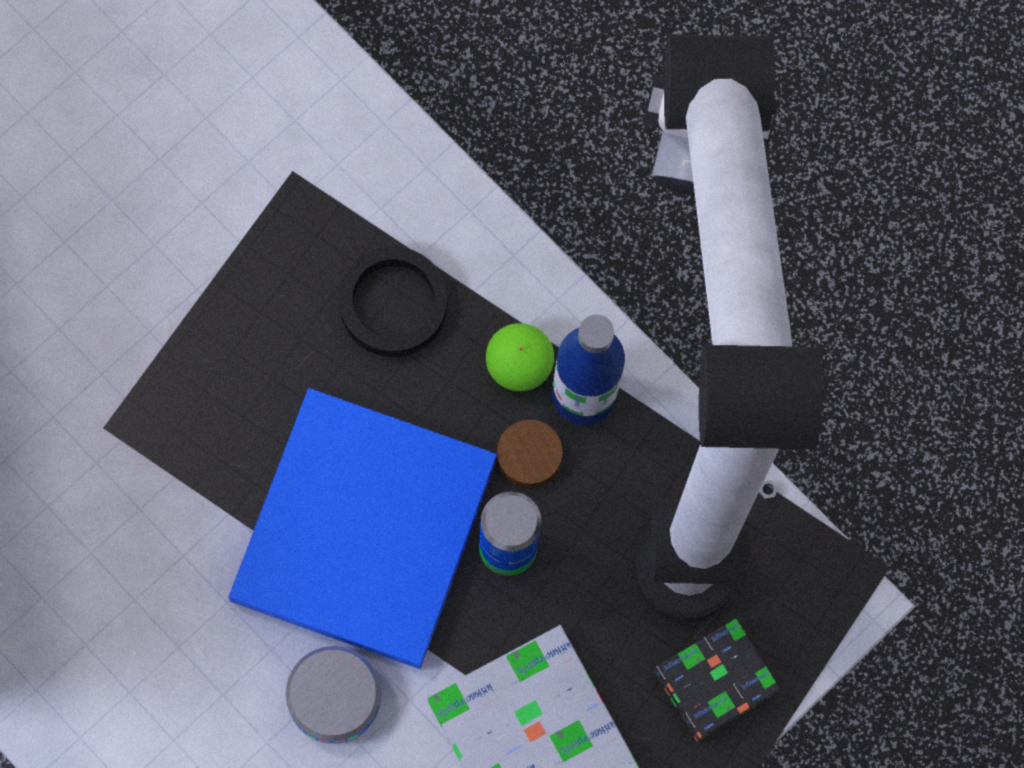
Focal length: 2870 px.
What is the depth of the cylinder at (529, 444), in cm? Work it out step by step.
Physical span ≈ 6.3 cm
Edge pixels: (529, 420), (529, 487)
Span in pixels = 487 − 420 = 67 px
Depth = focal length × physical span ÷ span in pixels = 2870 × 6.3 ÷ 67 = 269.9 cm
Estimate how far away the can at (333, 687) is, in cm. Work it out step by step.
Physical span ≈ 8.7 cm
Edge pixels: (333, 646), (333, 743)
Span in pixels = 743 − 646 = 97 px
Depth = focal length × physical span ÷ span in pixels = 2870 × 8.7 ÷ 97 = 257.4 cm
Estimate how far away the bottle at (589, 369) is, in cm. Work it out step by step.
Physical span ≈ 5.7 cm
Edge pixels: (556, 362), (620, 377)
Span in pixels = √((620 − 556)² + (377 − 362)²) = 66 px
Depth = focal length × physical span ÷ span in pixels = 2870 × 5.7 ÷ 66 = 247.9 cm
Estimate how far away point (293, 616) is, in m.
2.597
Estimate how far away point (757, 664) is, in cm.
259.2
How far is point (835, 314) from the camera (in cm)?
355.9
